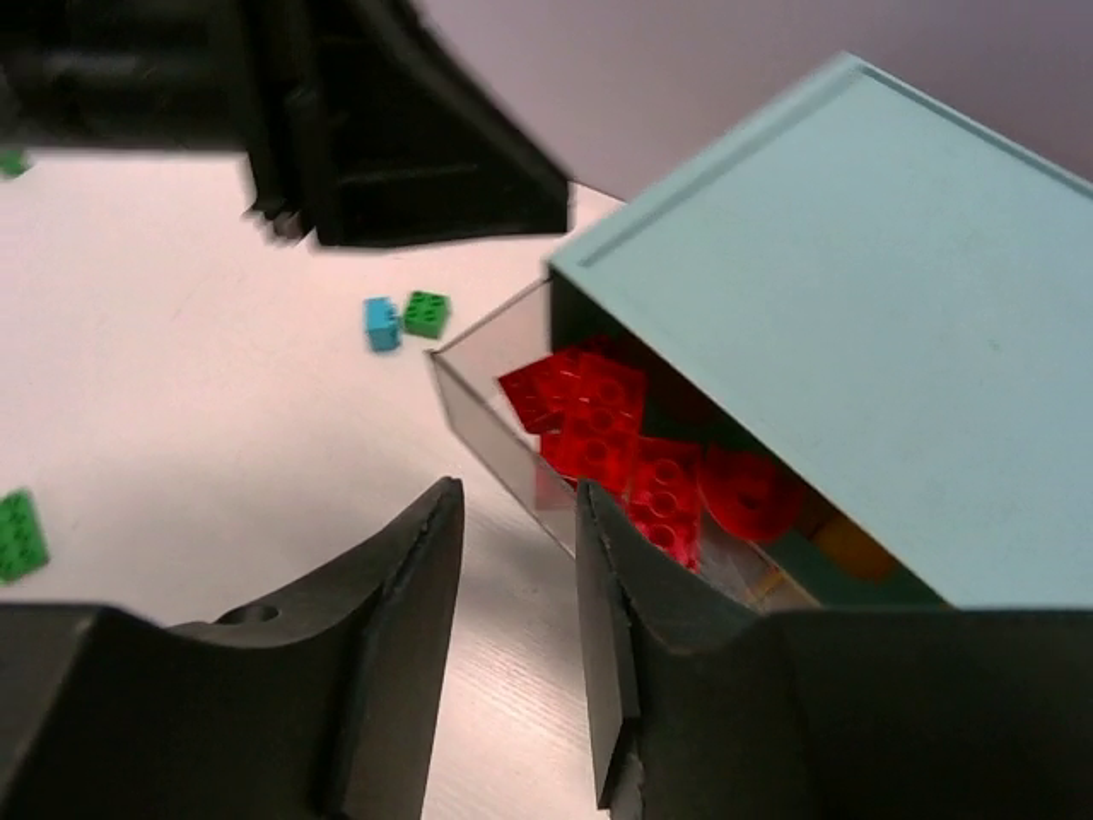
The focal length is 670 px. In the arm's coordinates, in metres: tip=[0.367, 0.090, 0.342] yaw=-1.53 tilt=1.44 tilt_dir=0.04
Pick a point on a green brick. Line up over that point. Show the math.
Green brick: at (427, 311)
Going straight down, the gripper lands at: (537, 711)
Gap right in the image ≈ -0.095 m
Gap up in the image ≈ 0.305 m
Image right, in the arm's axes = (cos(yaw), sin(yaw)) = (cos(-1.53), sin(-1.53)) = (0.041, -0.999)
Image up, in the arm's axes = (-sin(yaw), cos(yaw)) = (0.999, 0.041)
Move = gap right × image right + gap up × image up = -0.095 × (0.041, -0.999) + 0.305 × (0.999, 0.041) = (0.301, 0.107) m
Target = tip + move = (0.367, 0.090) + (0.301, 0.107) = (0.668, 0.197) m
Length of the move = √(0.301² + 0.107²) = 0.319 m
Lined up already (within 0.02 m)? 0.319 ≥ 0.02, so no
